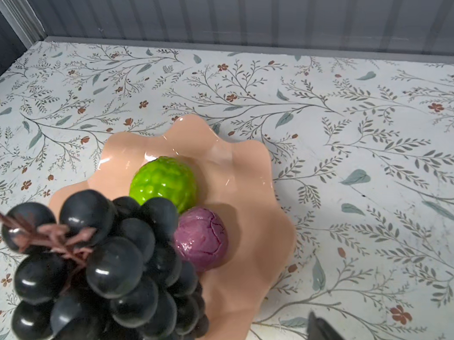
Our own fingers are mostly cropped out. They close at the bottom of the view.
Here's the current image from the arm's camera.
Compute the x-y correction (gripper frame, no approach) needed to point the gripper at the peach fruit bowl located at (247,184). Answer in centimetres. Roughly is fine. 5 centimetres to the right, 7 centimetres down
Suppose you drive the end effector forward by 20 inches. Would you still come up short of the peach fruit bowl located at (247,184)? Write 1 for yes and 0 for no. 0
